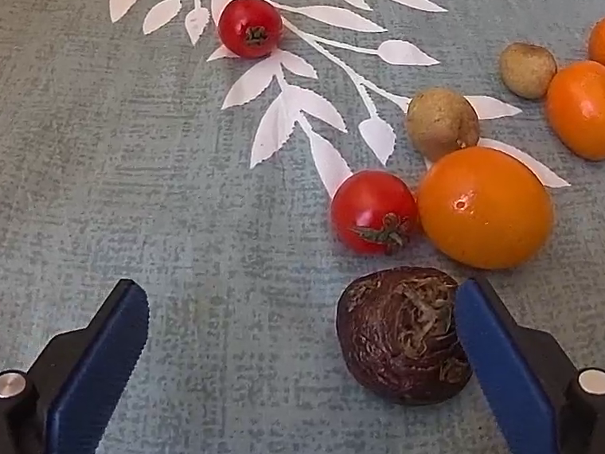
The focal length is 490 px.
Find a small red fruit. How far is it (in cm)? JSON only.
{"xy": [251, 25], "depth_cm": 20.7}
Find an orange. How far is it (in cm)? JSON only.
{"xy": [485, 208], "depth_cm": 13.5}
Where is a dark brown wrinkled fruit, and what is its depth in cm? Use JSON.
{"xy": [396, 330], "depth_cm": 11.5}
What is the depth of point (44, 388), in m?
0.069
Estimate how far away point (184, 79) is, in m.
0.209
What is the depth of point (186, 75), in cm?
21.1
